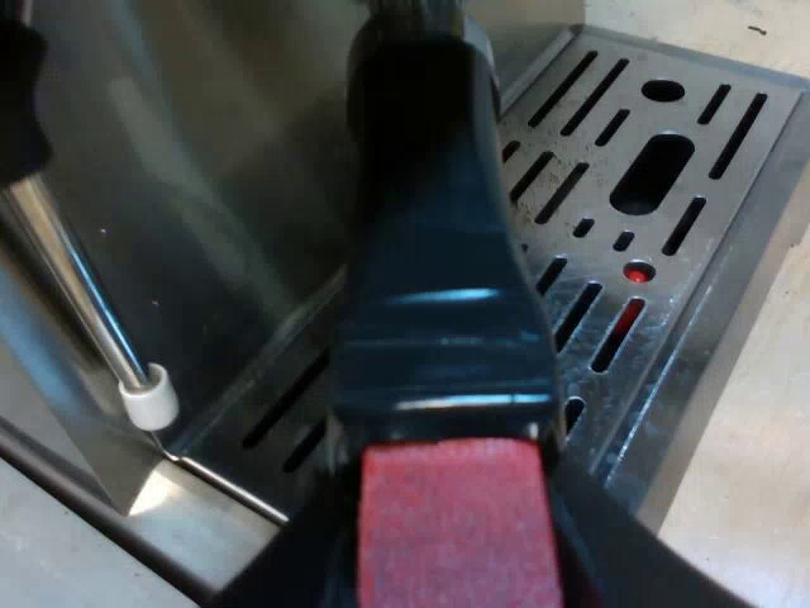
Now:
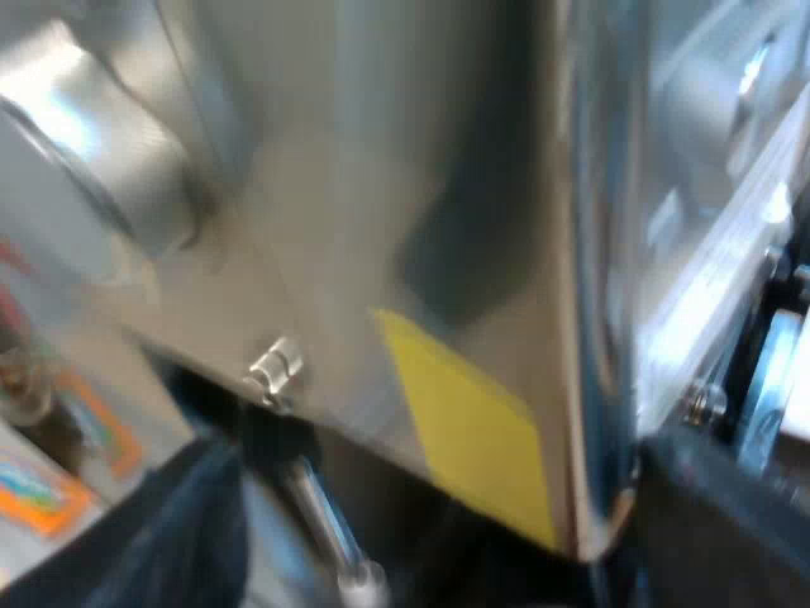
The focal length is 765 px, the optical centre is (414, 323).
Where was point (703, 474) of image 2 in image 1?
on the gripper
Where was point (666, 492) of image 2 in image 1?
on the gripper
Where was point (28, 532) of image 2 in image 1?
out of view
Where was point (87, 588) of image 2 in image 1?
on the gripper
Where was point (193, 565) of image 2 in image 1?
on the gripper
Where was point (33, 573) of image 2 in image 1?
on the gripper
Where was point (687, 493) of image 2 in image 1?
on the gripper
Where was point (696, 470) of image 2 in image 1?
on the gripper
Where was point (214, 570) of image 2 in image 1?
on the gripper
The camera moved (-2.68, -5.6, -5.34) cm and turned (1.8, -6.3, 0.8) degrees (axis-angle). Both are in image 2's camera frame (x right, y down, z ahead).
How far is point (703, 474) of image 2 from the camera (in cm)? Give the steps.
Same point in image 1: it moves with the camera, so can't triangulate
Depth by eye ≈ 9.9 cm
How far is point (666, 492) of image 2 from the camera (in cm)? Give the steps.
Same point in image 1: it moves with the camera, so can't triangulate
Depth by eye ≈ 10.5 cm
